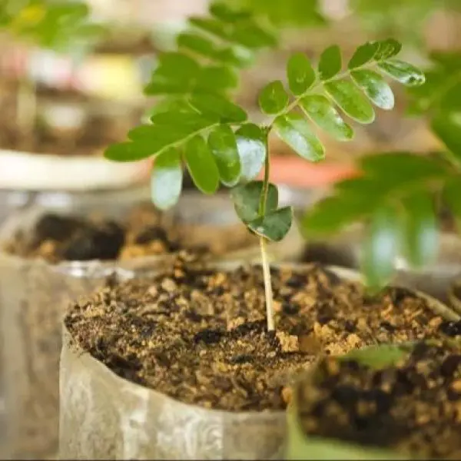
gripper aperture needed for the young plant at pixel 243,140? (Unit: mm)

92 millimeters

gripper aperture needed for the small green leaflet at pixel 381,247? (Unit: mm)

8 millimeters

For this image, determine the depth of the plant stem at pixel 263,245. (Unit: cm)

39.0 centimeters

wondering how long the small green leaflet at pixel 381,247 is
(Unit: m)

0.020 meters

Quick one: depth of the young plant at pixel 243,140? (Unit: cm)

37.1 centimeters

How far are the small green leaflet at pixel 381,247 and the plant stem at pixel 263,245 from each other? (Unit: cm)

7.6 centimeters

